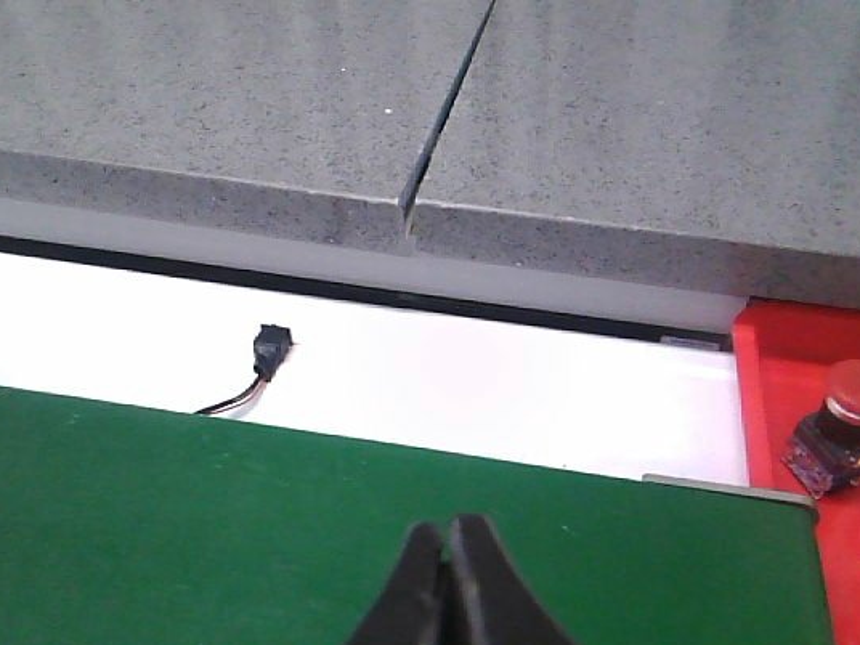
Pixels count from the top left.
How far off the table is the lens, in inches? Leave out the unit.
14.5

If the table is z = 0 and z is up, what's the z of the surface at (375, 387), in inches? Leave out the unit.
0.0

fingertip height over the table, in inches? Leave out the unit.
10.4

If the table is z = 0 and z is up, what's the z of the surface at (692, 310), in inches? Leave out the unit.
1.0

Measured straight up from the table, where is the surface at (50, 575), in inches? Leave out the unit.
2.7

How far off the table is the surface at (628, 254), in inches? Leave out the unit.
2.9

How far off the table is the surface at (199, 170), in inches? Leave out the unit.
3.8

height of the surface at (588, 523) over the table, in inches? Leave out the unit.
2.7

